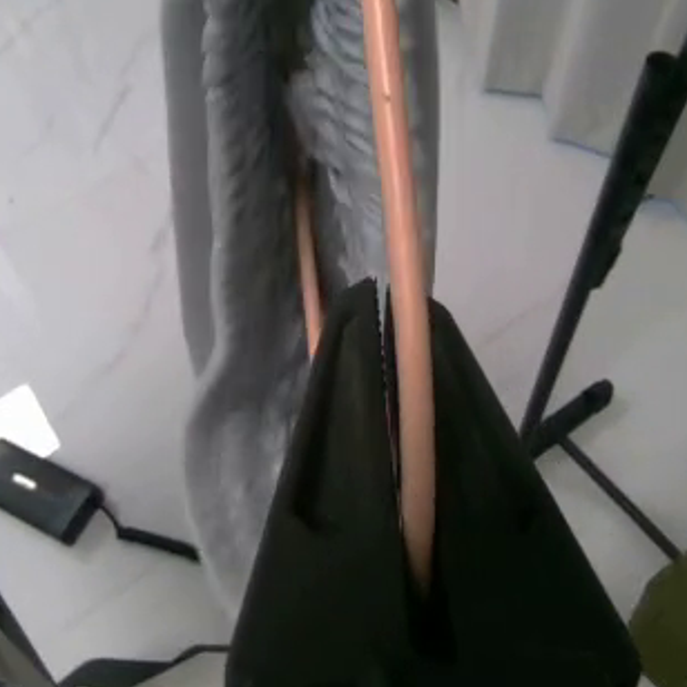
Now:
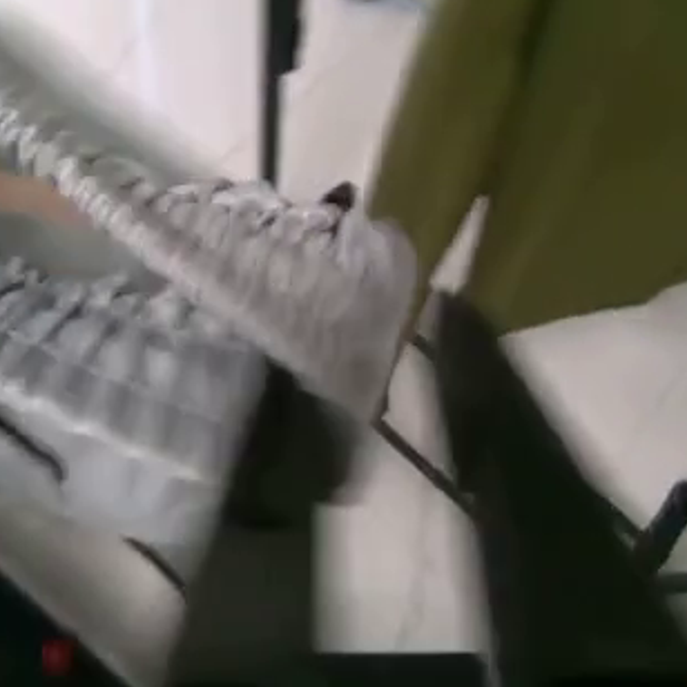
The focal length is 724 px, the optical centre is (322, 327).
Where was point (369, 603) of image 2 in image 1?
out of view
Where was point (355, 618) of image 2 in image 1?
out of view
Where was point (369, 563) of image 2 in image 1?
out of view
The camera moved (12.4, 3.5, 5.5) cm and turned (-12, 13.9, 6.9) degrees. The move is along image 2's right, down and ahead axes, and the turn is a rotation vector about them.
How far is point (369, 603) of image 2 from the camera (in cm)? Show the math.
In image 1: out of view, so can't triangulate
Depth by eye ~ 100.2 cm
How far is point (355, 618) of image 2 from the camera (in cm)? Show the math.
In image 1: out of view, so can't triangulate
Depth by eye ~ 99.2 cm
